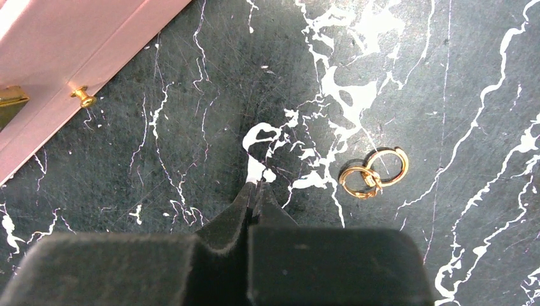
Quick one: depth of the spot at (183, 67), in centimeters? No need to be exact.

The distance between the lens and the spot at (183, 67) is 14 centimeters.

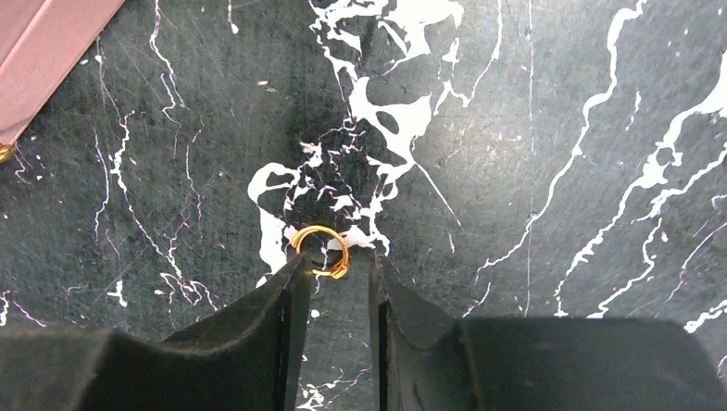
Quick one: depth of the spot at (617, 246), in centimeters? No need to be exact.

The distance between the lens and the spot at (617, 246) is 16 centimeters.

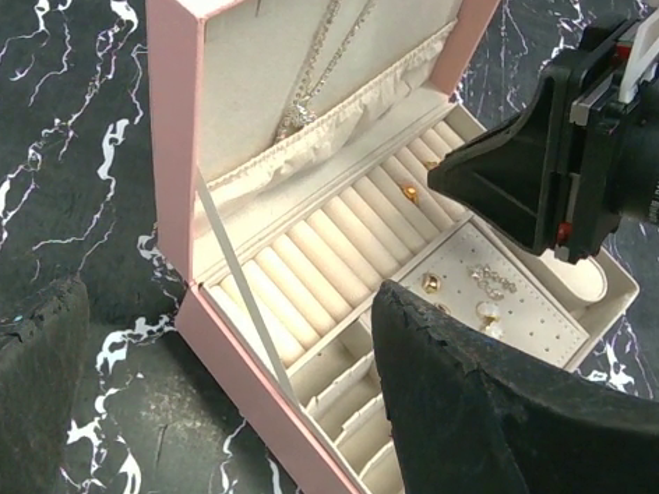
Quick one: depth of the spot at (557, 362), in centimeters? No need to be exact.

The distance between the lens and the spot at (557, 362) is 37 centimeters.

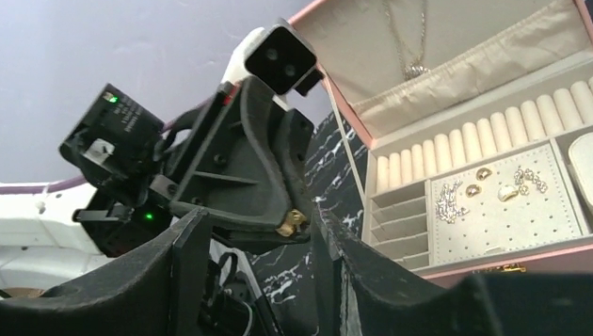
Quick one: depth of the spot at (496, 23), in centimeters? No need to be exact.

The distance between the lens and the spot at (496, 23) is 37 centimeters.

